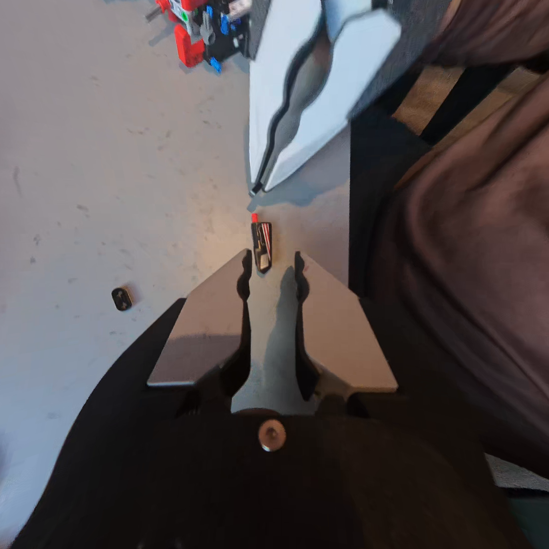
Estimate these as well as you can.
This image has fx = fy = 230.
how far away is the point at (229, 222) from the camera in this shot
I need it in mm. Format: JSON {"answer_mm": 170}
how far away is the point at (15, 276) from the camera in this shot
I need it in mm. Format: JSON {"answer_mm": 140}
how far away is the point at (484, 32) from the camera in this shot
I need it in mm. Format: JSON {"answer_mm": 204}
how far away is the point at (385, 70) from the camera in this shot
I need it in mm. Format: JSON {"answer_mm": 116}
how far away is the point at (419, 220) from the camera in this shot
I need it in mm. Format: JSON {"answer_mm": 228}
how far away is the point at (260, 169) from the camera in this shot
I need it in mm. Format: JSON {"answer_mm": 152}
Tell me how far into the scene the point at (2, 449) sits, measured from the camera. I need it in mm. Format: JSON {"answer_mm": 128}
